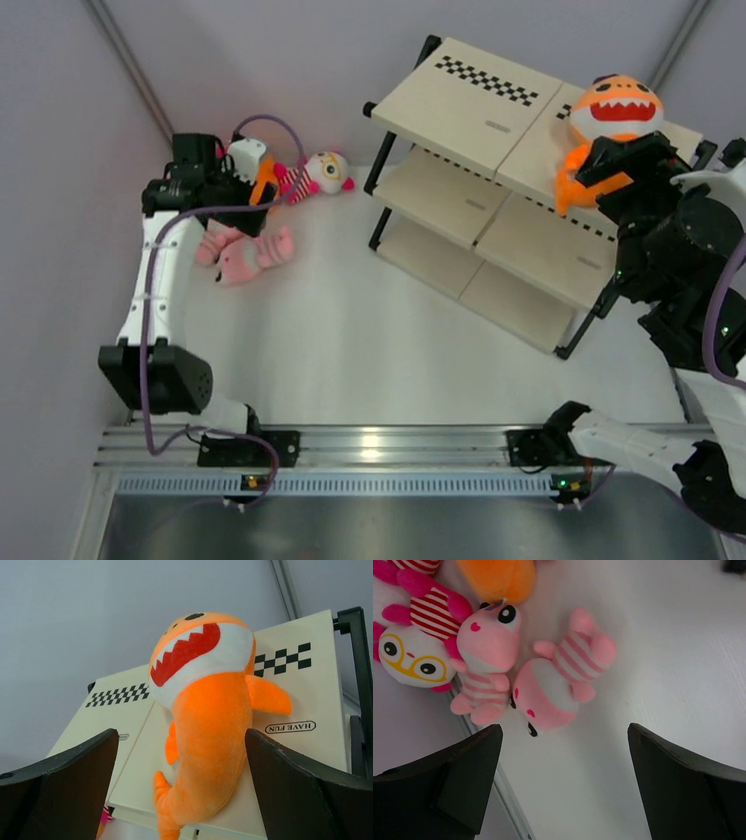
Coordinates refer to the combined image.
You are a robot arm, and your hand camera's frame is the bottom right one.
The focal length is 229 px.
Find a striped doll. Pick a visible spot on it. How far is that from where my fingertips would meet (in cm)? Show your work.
Where the fingertips would meet: pixel (564, 729), depth ≈ 14.9 cm
Striped doll: pixel (414, 653), depth ≈ 35.6 cm
Forward = object depth - fingertip depth = 35.6 - 14.9 = 20.7 cm
Right of the fingertips ≈ -23.5 cm
Down from the fingertips ≈ -9.3 cm
Total distance = sqrt(forward^2 + right^2 + down^2) = sqrt(20.7^2 + (-23.5)^2 + (-9.3)^2) = 32.7 cm
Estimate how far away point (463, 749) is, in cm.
9.8
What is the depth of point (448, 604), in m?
0.348
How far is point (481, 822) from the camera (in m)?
0.116
